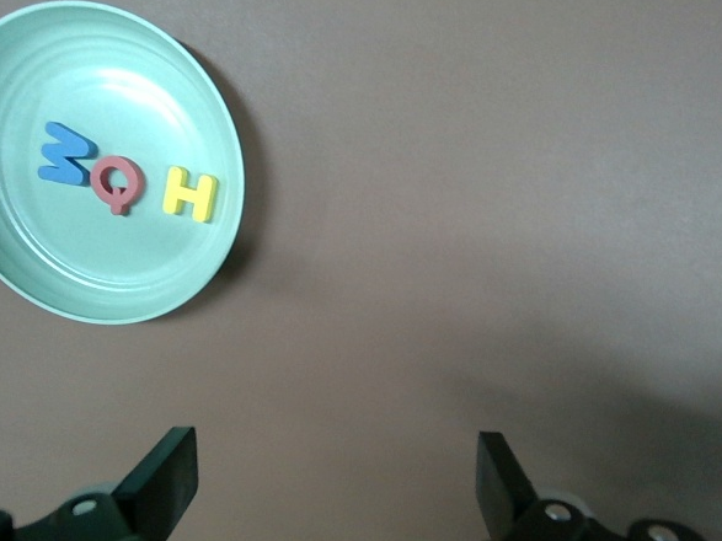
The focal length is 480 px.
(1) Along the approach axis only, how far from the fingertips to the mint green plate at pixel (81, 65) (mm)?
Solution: 159 mm.
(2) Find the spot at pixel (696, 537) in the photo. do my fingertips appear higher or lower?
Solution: Higher.
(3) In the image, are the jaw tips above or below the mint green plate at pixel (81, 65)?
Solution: Below.
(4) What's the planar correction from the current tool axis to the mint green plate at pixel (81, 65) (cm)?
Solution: Left 17.6 cm, up 18.4 cm.
